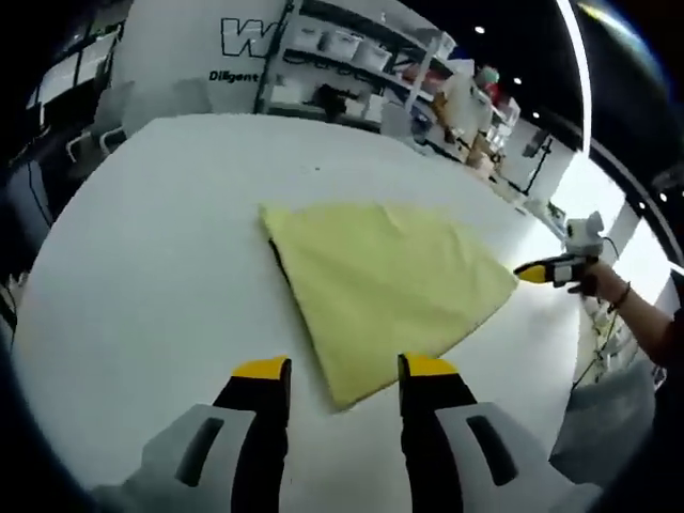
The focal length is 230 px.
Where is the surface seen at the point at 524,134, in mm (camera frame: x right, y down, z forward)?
(4220, -2907, 3565)

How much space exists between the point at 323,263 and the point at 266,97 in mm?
1899

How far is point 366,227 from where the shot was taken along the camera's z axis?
296mm

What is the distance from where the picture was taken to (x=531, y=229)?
84.2 centimetres

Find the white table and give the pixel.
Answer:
(150, 246)

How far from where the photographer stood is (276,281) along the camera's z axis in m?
0.19

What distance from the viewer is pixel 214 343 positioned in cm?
13.0

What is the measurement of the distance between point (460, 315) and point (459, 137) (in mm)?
1457

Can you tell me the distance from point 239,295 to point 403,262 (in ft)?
0.60

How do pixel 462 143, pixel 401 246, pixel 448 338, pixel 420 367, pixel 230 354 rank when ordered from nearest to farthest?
1. pixel 420 367
2. pixel 230 354
3. pixel 448 338
4. pixel 401 246
5. pixel 462 143

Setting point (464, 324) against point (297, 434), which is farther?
point (464, 324)

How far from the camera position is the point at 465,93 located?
108.8 centimetres

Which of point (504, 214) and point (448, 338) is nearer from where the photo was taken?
point (448, 338)

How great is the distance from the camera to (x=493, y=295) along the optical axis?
281 millimetres

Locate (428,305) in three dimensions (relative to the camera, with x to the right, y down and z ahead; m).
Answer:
(0.085, 0.052, 0.224)

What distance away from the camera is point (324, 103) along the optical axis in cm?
179.7

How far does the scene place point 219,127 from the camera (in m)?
0.50

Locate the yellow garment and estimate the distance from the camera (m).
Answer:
[385,283], 0.224 m

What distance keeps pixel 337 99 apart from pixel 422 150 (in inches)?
52.27
